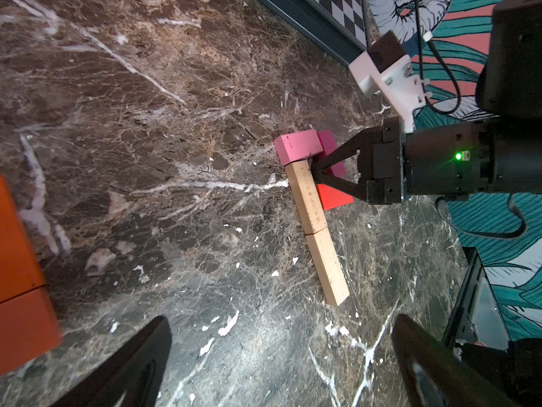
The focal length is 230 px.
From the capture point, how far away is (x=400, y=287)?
0.343 metres

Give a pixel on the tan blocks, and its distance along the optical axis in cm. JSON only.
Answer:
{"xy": [314, 226], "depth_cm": 24.5}

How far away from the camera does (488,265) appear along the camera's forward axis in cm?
56.9

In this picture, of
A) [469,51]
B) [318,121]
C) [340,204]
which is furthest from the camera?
[469,51]

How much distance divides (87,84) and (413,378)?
245mm

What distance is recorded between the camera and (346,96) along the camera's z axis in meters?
0.365

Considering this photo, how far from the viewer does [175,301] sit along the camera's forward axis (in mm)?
171

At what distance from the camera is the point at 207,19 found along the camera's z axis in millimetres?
237

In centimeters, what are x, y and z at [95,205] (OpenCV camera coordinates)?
(-11.6, 0.1, 15.5)

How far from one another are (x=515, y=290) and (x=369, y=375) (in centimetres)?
56.4

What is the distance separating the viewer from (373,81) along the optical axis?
0.210 m

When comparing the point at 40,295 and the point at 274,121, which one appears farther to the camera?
the point at 274,121

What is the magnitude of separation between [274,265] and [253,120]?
0.468 ft

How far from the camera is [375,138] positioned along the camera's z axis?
0.206 meters

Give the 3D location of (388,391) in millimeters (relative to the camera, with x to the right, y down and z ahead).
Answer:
(144, 216, 280)

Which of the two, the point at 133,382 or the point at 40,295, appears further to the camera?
the point at 40,295

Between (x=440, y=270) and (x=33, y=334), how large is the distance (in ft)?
1.804

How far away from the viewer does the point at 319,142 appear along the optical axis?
0.278 metres
